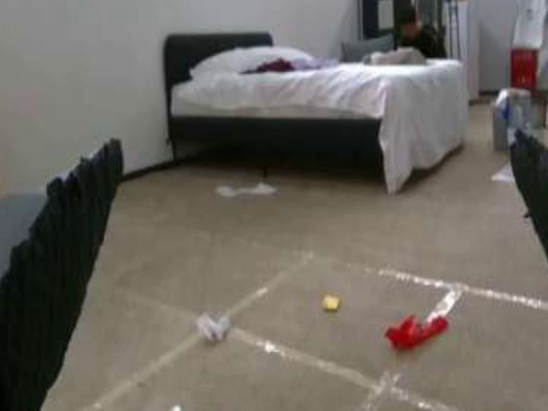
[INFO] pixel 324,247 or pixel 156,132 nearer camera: pixel 324,247
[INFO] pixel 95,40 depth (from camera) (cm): 335
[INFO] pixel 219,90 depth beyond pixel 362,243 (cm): 144
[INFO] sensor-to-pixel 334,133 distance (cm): 299
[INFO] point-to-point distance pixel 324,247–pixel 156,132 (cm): 213
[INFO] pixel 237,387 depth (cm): 129
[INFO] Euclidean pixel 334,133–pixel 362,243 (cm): 99
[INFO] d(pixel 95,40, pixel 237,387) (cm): 267
